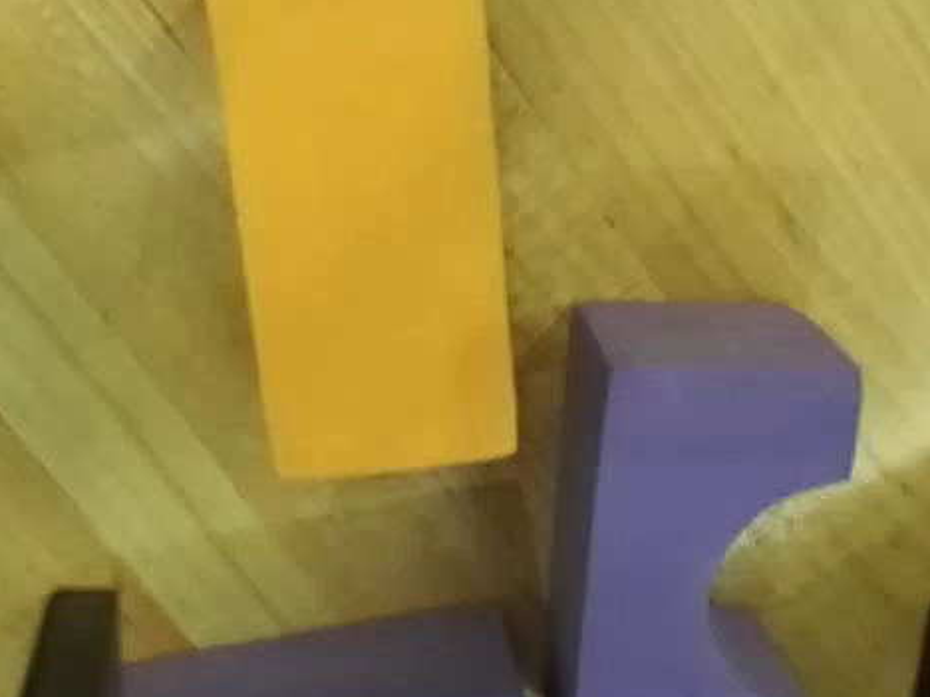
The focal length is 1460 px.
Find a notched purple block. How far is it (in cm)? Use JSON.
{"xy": [654, 564], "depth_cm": 22.3}
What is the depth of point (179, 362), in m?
0.258
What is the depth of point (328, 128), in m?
0.204
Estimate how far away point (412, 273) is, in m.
0.210
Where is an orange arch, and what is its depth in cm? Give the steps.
Location: (370, 205)
Endpoints: (236, 224), (498, 190)
Apparent size = √((498 - 236)² + (224 - 190)²) = 264 px
True size ≈ 3.7 cm
Distance from the camera = focal length · true size / apparent size = 1460 · 3.7 / 264 = 20.5 cm
